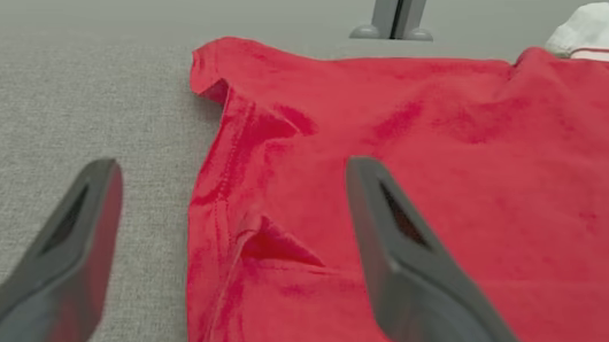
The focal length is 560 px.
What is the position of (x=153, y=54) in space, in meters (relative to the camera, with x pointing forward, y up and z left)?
(0.368, 0.079, 0.101)

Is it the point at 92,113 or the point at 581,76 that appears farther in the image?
the point at 581,76

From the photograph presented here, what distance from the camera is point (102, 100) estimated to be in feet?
1.00

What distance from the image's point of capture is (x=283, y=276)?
196 millimetres

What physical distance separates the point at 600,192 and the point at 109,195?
0.25 metres

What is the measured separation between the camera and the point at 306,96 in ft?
1.00

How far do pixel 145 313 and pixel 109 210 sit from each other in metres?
0.11

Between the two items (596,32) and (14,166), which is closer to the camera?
(14,166)

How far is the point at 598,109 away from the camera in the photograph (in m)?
0.33

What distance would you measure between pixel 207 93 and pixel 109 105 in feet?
0.19

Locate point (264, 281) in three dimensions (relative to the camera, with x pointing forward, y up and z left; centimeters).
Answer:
(19.4, -3.8, 1.3)

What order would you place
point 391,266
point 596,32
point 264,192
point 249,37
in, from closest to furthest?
point 391,266 < point 264,192 < point 596,32 < point 249,37

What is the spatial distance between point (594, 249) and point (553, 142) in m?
0.07

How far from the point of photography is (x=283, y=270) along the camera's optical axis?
19.8 centimetres

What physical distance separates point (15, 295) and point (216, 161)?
6.62 inches

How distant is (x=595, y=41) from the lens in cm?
40.5

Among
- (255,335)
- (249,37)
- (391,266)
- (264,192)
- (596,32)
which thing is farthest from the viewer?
(249,37)

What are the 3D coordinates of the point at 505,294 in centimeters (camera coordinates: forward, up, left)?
(20.4, -4.3, -7.0)

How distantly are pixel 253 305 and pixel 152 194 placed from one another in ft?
0.27

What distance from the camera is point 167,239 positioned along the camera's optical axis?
0.22 metres

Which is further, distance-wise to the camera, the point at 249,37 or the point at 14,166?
the point at 249,37

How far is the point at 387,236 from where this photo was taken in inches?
3.43

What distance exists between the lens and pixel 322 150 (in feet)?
0.86
